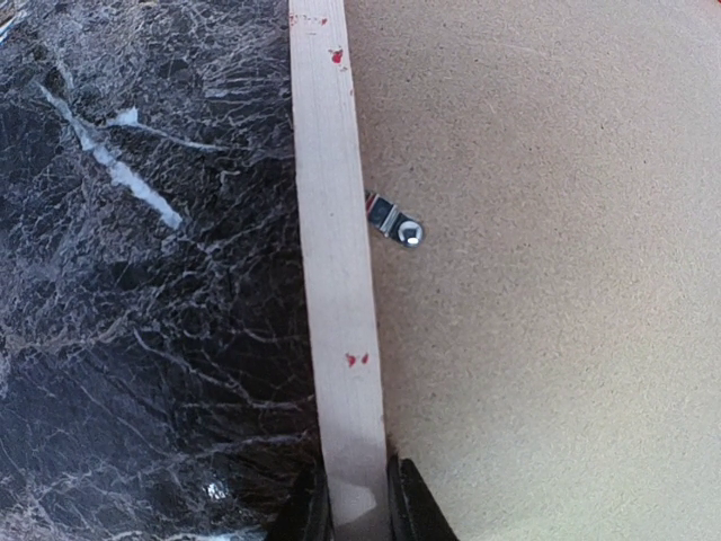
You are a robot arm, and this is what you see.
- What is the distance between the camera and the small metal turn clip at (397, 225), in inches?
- I'd say 4.1in.
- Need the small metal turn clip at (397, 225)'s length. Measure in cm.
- close to 1.8cm
